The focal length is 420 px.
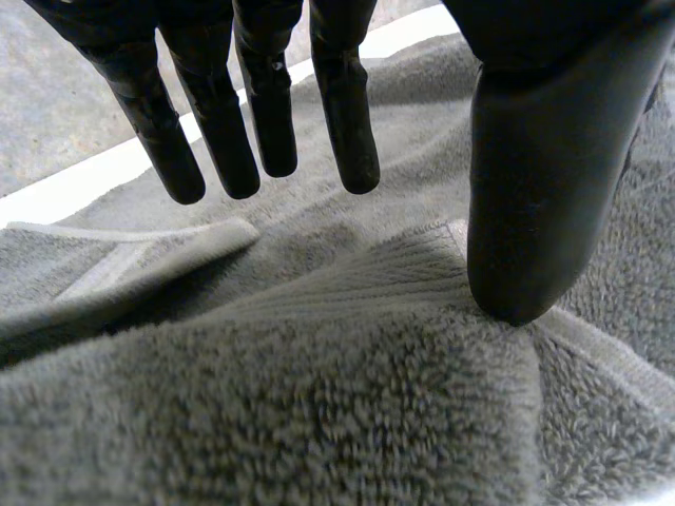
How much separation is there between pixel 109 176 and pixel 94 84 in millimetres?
174

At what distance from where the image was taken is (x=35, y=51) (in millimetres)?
546

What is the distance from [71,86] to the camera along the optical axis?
0.58 metres

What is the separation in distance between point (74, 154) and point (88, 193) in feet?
0.52

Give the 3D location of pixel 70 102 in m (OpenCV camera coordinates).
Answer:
(-0.382, -0.219, 0.584)

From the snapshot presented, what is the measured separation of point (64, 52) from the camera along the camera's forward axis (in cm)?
56.5

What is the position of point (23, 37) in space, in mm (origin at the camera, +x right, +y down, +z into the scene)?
(-409, -285, 535)

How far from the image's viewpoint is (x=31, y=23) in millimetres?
536

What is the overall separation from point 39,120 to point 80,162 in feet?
0.23

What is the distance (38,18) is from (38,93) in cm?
9.3

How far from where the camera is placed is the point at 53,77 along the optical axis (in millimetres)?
564

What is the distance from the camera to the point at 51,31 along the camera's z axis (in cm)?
55.0

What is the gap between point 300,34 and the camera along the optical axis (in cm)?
75.6

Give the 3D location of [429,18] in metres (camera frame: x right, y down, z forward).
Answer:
(0.171, -0.447, 0.770)

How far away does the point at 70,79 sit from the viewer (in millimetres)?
576

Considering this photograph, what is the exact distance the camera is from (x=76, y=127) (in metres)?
0.60
